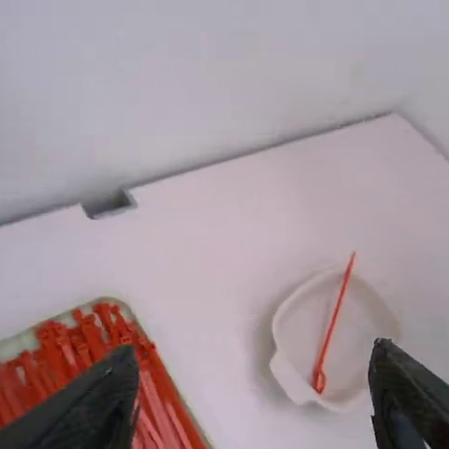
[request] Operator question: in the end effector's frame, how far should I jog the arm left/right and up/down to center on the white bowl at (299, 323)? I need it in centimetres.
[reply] right by 6.1, down by 25.3
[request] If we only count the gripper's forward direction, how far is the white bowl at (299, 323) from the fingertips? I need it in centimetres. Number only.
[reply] 30.9
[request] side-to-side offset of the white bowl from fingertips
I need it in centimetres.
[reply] right by 6.1
